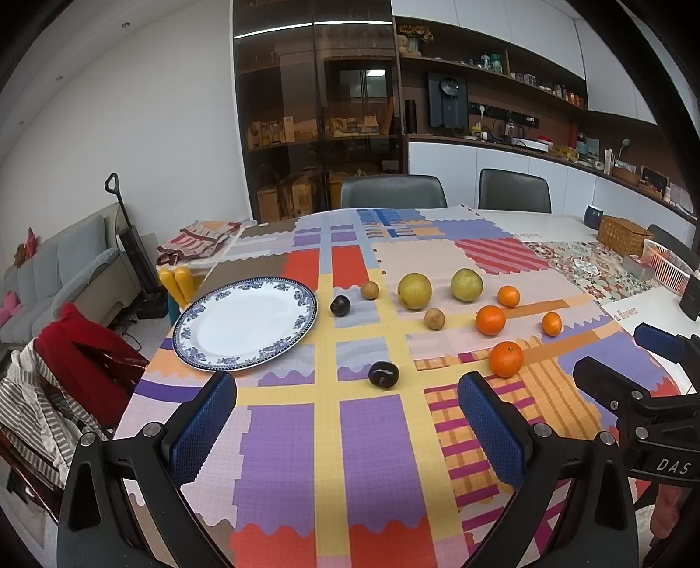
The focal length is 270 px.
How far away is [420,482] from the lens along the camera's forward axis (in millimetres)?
176

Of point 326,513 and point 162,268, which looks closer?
point 326,513

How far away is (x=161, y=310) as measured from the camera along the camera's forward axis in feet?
5.318

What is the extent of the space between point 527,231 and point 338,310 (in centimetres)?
64.2

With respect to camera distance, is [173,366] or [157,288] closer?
[173,366]

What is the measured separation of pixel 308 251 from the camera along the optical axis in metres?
0.570

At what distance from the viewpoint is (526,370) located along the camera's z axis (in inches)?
10.09

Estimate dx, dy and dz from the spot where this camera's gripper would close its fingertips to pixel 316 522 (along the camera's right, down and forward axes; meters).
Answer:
(-0.023, 0.138, 0.022)

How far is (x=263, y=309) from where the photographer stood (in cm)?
38.9

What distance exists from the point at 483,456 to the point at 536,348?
174mm

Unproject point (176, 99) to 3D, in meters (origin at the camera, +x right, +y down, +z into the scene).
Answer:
(-1.122, -1.305, 1.134)

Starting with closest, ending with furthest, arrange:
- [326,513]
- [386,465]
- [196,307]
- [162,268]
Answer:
1. [326,513]
2. [386,465]
3. [196,307]
4. [162,268]

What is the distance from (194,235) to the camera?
4.645 feet

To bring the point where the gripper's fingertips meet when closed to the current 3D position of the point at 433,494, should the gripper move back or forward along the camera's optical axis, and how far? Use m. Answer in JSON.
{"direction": "forward", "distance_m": 0.034}

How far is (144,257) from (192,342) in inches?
69.56

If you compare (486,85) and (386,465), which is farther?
(486,85)

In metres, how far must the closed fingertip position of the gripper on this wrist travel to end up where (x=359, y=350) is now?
0.186

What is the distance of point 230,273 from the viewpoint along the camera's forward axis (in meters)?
0.513

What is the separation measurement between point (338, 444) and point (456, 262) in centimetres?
40.3

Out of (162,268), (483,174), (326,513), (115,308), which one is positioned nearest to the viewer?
(326,513)

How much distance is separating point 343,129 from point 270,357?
4.627 ft

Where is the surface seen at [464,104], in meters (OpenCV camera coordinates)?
(0.753, -1.238, 1.270)

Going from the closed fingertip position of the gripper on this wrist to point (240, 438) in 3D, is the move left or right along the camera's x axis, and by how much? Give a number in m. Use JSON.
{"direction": "left", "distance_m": 0.102}

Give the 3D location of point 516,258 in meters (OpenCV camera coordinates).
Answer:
(0.366, -0.084, 0.495)

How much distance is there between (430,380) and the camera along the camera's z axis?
267mm

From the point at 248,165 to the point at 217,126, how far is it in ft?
1.631

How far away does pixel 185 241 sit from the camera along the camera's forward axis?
4.428 feet
